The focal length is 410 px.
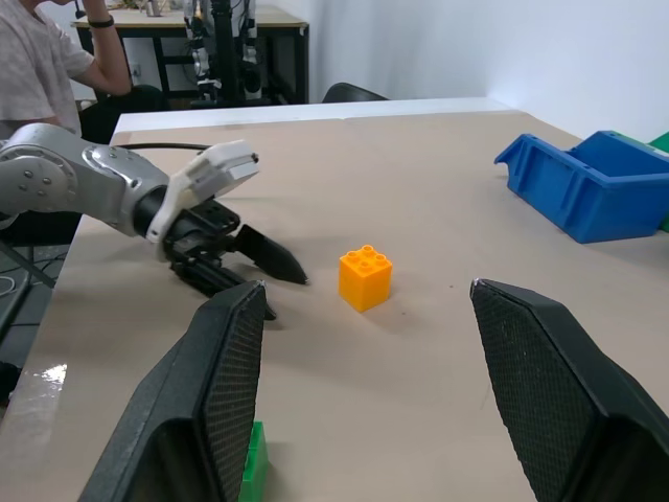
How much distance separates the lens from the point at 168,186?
1.042 feet

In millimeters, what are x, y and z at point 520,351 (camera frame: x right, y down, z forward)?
(37, 19, 78)

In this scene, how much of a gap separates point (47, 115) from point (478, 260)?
987 millimetres

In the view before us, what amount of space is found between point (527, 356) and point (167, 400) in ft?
0.205

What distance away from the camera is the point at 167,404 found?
61 mm

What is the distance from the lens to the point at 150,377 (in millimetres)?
66

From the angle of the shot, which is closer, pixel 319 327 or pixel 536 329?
pixel 536 329

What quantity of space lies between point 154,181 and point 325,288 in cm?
16.9

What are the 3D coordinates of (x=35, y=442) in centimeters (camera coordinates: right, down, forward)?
(-17.7, 11.7, 24.7)

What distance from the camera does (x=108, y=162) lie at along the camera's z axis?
32.6 cm

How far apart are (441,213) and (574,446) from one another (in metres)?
0.445

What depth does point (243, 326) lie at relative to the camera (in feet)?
0.261

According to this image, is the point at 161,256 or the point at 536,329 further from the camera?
the point at 161,256

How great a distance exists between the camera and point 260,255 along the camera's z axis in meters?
0.374

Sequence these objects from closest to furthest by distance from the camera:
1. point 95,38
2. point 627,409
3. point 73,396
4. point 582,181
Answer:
point 627,409, point 73,396, point 582,181, point 95,38

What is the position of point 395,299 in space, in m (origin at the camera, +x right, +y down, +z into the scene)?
(0.058, 0.043, 0.357)

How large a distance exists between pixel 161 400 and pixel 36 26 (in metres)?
1.187

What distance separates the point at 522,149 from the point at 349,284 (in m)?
0.333

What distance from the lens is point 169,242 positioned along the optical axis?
0.326 meters

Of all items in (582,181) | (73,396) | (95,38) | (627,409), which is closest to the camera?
(627,409)

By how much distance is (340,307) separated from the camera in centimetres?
34.8

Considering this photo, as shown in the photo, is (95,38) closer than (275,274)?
No

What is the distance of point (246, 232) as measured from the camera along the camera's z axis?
1.229 ft
